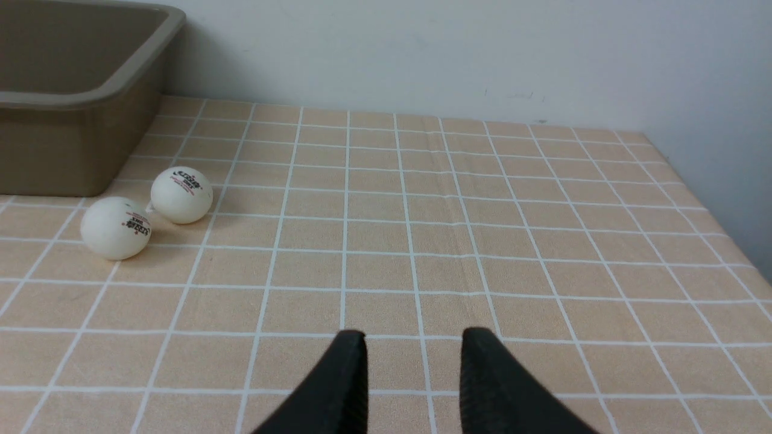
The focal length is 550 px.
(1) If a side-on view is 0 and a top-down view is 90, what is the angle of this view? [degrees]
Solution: 35°.
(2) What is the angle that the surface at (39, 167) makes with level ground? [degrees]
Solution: 74°.
